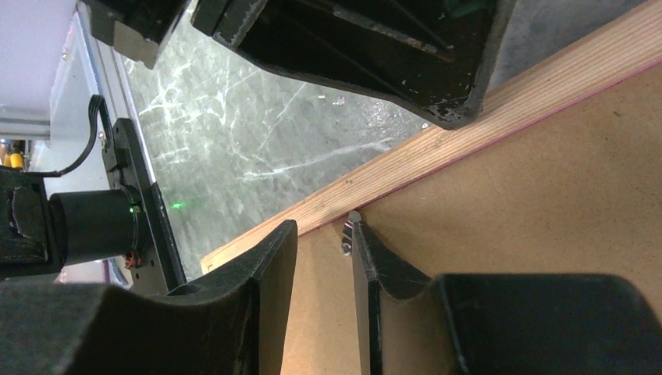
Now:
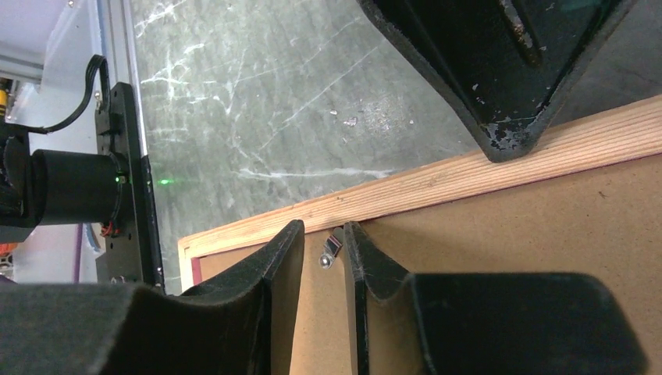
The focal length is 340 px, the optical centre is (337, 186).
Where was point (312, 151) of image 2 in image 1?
[308, 138]
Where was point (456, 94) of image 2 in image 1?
moved
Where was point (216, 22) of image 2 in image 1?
[197, 39]
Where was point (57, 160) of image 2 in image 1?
[72, 201]
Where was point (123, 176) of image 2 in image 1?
[137, 205]
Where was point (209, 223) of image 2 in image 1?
[224, 234]
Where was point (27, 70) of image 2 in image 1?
[36, 129]
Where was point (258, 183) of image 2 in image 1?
[262, 183]
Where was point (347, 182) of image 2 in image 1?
[347, 160]
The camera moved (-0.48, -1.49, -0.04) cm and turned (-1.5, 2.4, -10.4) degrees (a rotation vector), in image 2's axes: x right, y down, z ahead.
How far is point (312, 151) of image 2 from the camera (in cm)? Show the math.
Match in image 1: (308, 138)
Lens distortion: small
Corrected for the turn = (308, 138) rotated by (1.5, -2.4, 10.4) degrees = (304, 123)
Disparity in y = 123 − 151 = -28 px
Pixels from centre = 123 − 186 = -63 px
Depth = (focal length × move down − pixels from centre × move ahead) ÷ disparity = (340 × (-1.49) − (-63) × (-0.04)) ÷ (-28) = (-506.6 − 2.52) ÷ (-28) = -509.12 ÷ (-28) = 18.2 cm
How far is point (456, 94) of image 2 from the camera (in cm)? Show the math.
Match in image 1: it moved, so can't triangulate
Depth by eye ≈ 9.5 cm
